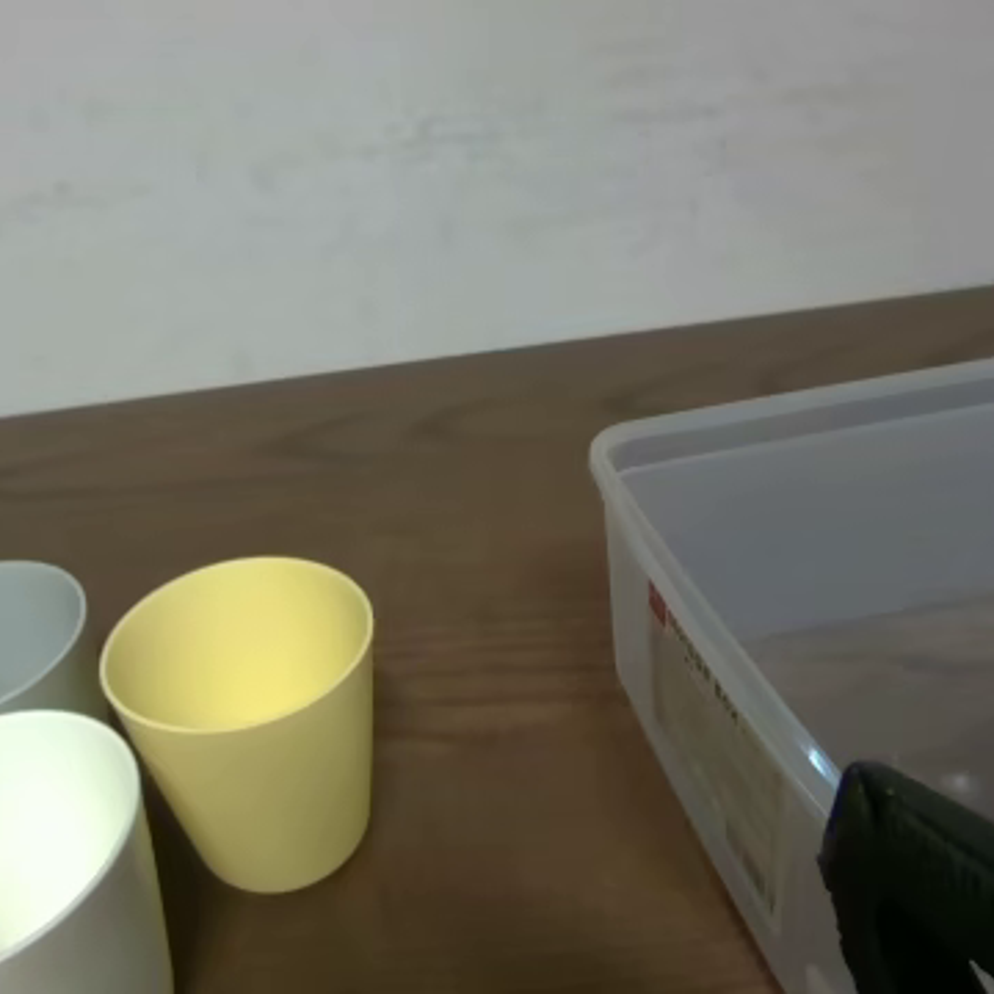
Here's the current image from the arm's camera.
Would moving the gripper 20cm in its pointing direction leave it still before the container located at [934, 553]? yes
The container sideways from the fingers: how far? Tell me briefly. Best guess: 21.8cm right.
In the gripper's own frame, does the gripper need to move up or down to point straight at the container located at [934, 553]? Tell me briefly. It's down in the gripper's frame.
